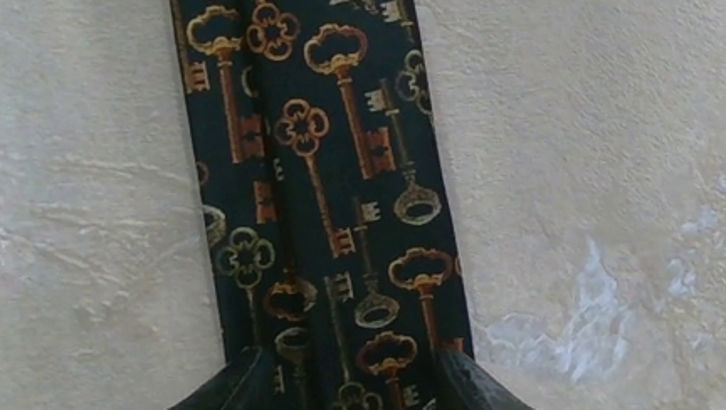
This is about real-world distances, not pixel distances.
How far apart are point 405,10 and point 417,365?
0.071 m

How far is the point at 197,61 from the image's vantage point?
141mm

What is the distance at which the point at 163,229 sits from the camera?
0.151 metres

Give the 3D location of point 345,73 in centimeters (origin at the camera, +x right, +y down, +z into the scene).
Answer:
(-0.3, -2.5, 14.0)

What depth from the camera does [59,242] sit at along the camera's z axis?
0.148 meters

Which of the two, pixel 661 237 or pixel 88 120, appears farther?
pixel 661 237

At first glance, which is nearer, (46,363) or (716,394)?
(46,363)

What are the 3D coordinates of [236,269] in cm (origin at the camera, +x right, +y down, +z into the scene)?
(-2.5, 1.3, 14.7)

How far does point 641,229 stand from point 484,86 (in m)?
0.050

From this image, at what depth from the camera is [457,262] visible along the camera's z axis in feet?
0.485

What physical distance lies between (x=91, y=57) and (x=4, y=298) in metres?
0.052

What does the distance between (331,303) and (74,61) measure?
0.229 feet

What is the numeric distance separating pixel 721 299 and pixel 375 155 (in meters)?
0.095

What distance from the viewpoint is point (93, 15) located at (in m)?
0.142

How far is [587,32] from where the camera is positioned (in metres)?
0.159

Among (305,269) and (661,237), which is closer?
(305,269)

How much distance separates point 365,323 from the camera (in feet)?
0.485

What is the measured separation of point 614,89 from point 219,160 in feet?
0.289

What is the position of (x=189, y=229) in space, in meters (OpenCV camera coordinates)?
(-0.036, 0.005, 0.152)

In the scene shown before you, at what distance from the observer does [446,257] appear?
0.147 m

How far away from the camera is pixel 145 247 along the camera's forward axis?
0.494 feet
